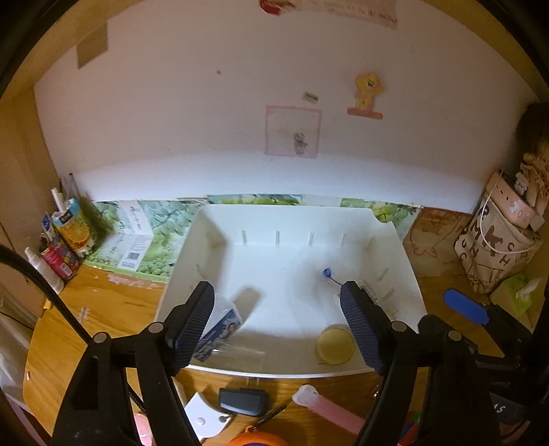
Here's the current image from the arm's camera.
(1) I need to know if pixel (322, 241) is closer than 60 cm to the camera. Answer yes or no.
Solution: yes
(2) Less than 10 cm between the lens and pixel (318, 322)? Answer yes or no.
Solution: no
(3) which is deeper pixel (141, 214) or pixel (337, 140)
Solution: pixel (141, 214)
